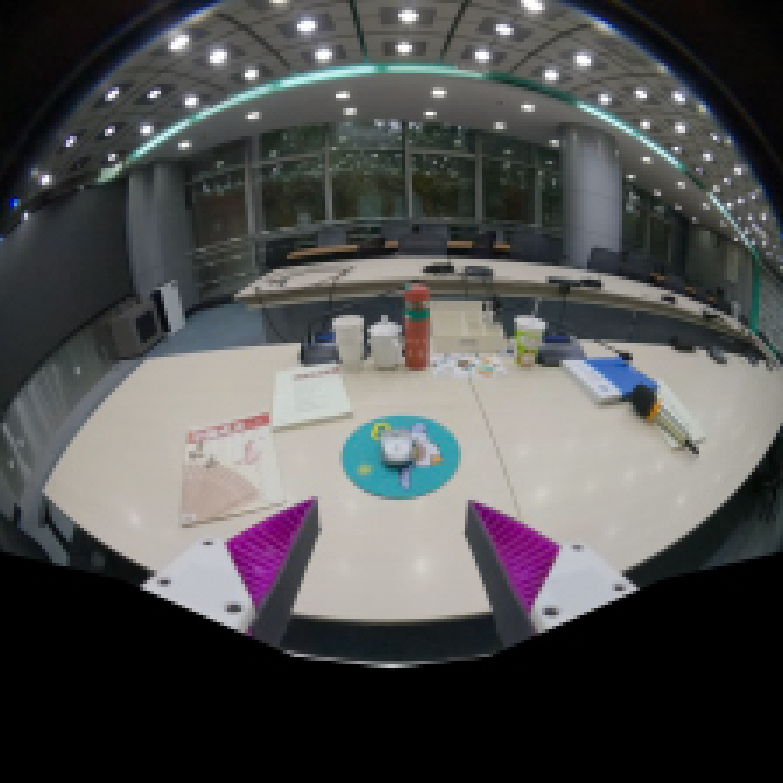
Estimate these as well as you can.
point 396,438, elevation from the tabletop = 1.4in.
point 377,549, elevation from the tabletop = 0.0in.
